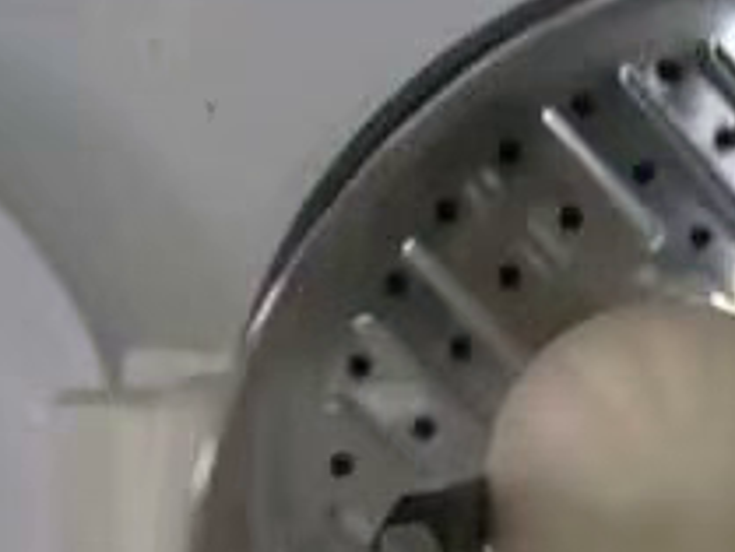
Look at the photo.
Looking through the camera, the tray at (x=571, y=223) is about 31 cm away.
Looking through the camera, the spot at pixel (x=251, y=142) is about 46 cm away.
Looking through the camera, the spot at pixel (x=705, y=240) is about 31 cm away.
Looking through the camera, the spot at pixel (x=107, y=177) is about 47 cm away.
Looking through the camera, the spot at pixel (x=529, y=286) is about 32 cm away.
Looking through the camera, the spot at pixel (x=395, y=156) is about 30 cm away.
